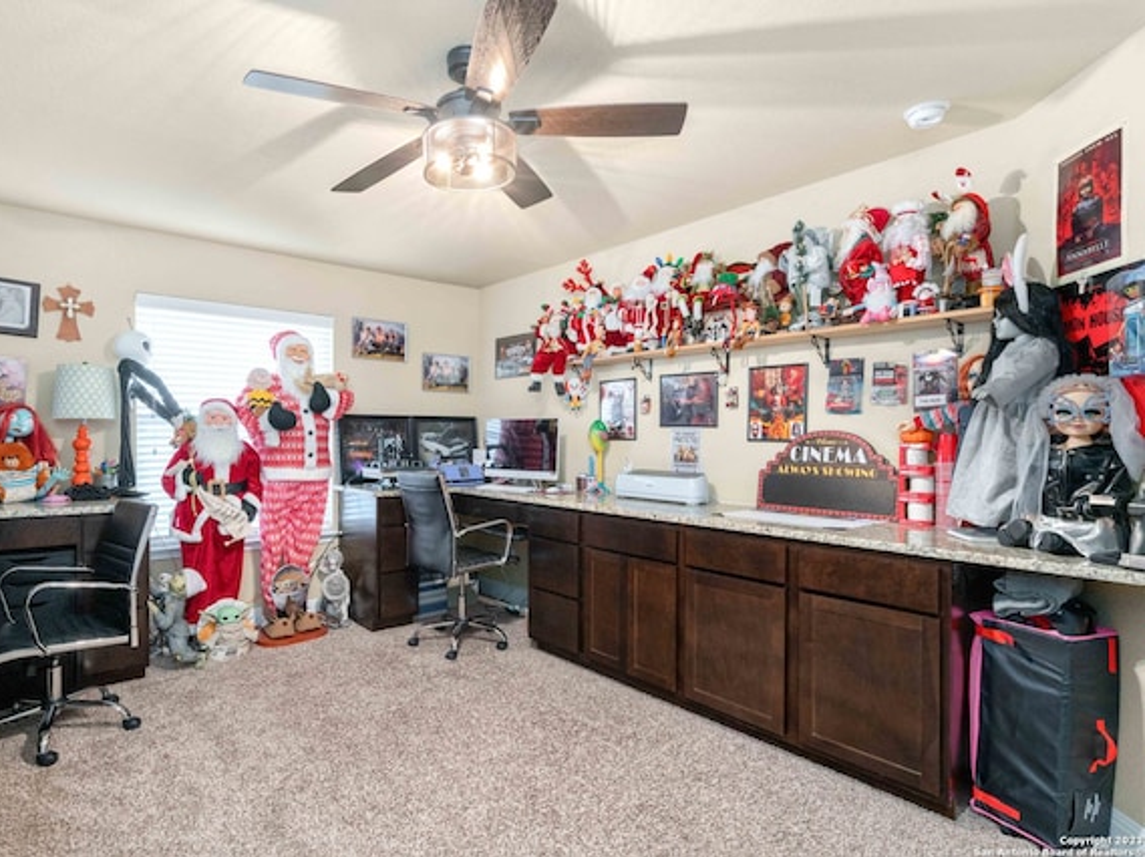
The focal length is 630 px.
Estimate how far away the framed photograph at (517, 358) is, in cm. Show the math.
Edges: (514, 334), (514, 378)
Physical size: about 30.6 cm
Apparent size = 378 - 334 = 44 px
Distance = focal length * physical size / apparent size = 630 * 30.6 / 44 = 438.1 cm
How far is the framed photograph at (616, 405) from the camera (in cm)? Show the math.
Edges: (618, 378), (618, 440)
Physical size: about 36.2 cm
Apparent size = 440 - 378 = 62 px
Distance = focal length * physical size / apparent size = 630 * 36.2 / 62 = 367.8 cm
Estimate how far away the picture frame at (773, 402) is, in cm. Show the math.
Edges: (777, 364), (777, 442)
Physical size: about 36.3 cm
Apparent size = 442 - 364 = 78 px
Distance = focal length * physical size / apparent size = 630 * 36.3 / 78 = 293.2 cm
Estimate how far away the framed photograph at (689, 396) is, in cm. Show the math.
Edges: (658, 400), (718, 400)
Physical size: about 31.7 cm
Apparent size = 718 - 658 = 60 px
Distance = focal length * physical size / apparent size = 630 * 31.7 / 60 = 332.9 cm
